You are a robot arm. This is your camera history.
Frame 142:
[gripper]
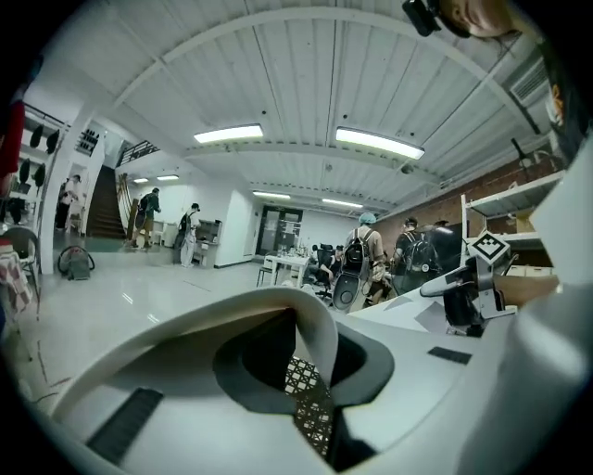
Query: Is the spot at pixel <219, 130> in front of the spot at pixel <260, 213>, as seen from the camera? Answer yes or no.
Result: yes
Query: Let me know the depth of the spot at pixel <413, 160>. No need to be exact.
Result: The spot at pixel <413, 160> sits about 6 feet away.
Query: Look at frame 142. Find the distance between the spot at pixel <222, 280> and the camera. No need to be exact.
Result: The camera is 9 feet from the spot at pixel <222, 280>.
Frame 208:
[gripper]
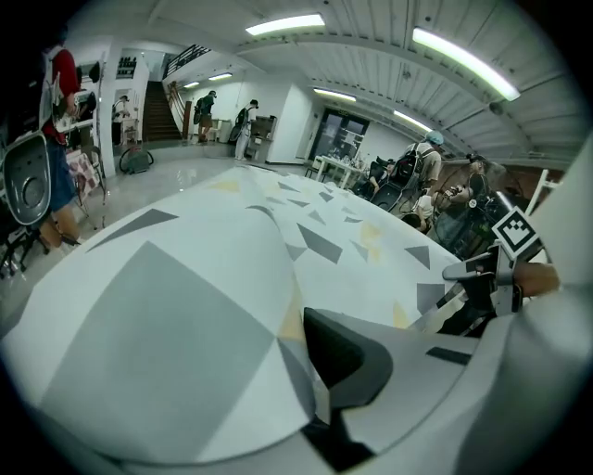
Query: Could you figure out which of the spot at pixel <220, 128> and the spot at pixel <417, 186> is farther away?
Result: The spot at pixel <220, 128> is farther.
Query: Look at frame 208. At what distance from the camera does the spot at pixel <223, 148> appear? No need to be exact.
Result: It's about 11 feet away.
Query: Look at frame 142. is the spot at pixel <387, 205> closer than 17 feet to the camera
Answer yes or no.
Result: yes
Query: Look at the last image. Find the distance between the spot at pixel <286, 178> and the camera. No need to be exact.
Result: That's 2 feet.
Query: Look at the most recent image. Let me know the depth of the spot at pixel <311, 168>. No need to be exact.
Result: Roughly 9 feet.
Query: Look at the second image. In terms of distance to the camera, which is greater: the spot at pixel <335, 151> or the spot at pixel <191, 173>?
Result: The spot at pixel <335, 151>.
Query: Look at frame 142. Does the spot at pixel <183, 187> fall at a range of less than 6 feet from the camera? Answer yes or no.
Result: no
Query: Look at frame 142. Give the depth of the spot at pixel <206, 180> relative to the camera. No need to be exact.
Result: Estimated at 12 feet.
